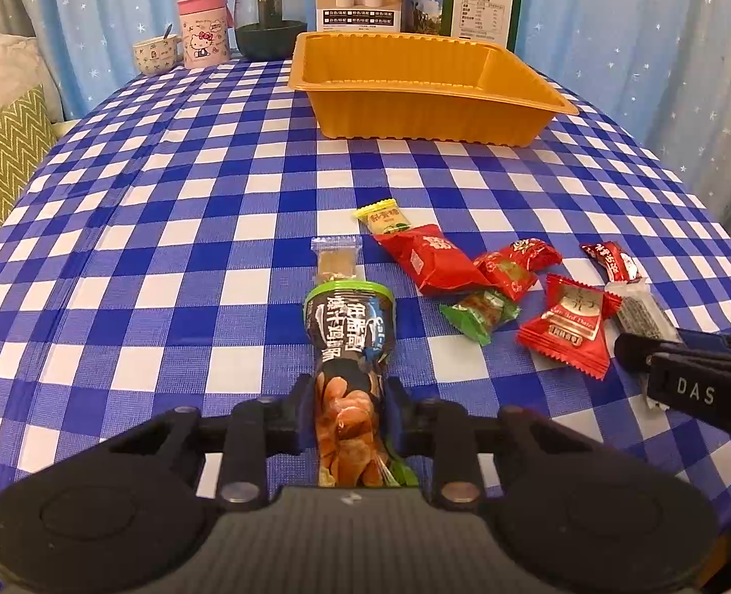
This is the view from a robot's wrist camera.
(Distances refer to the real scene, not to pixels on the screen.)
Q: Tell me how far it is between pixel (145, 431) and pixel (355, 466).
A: Roughly 2.8 in.
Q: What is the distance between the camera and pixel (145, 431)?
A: Close to 3.0 in.
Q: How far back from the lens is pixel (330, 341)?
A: Close to 6.3 in.
